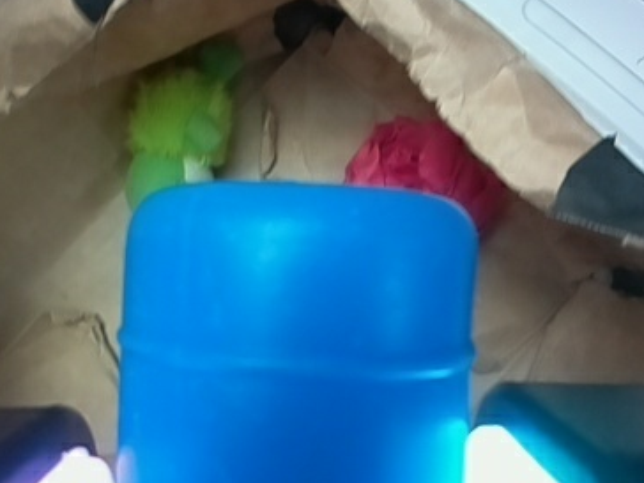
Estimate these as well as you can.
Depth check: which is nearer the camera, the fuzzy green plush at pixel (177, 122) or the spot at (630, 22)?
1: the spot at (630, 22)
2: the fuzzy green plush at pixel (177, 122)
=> 2
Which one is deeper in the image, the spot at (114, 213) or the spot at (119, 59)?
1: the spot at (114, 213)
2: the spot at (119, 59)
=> 1
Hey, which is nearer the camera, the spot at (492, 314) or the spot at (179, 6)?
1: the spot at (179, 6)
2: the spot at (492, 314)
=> 1
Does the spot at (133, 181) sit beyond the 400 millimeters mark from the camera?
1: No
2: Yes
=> 1
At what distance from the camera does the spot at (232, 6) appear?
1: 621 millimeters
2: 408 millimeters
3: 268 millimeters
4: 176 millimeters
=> 4
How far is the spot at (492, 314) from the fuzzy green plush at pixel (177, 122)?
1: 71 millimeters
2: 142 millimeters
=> 2
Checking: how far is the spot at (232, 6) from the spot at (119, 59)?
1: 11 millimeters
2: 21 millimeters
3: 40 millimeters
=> 3
